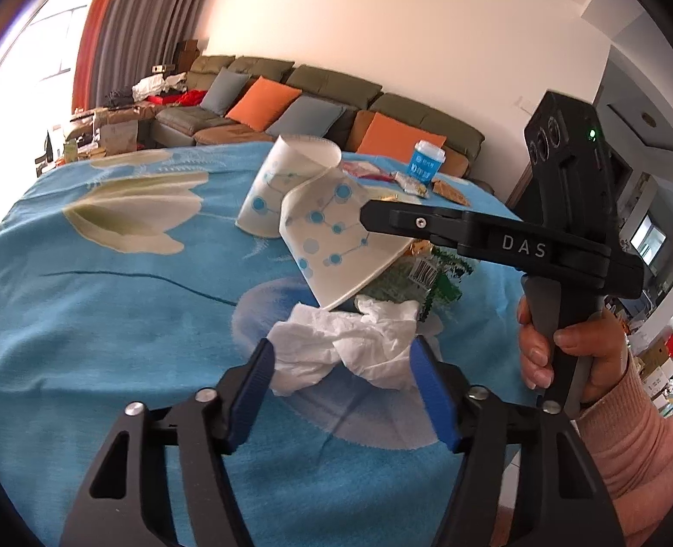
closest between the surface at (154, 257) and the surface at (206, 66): the surface at (154, 257)
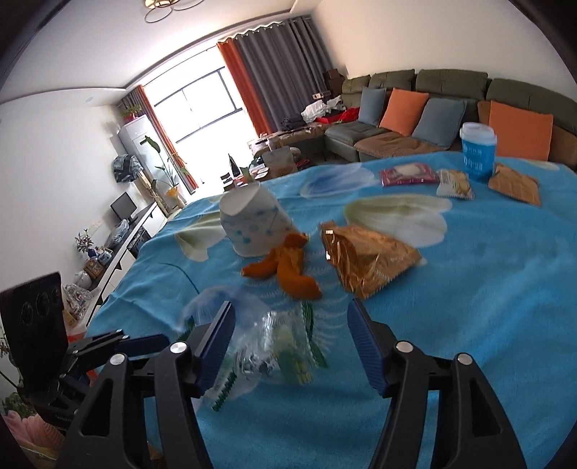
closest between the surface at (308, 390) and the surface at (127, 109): the surface at (308, 390)
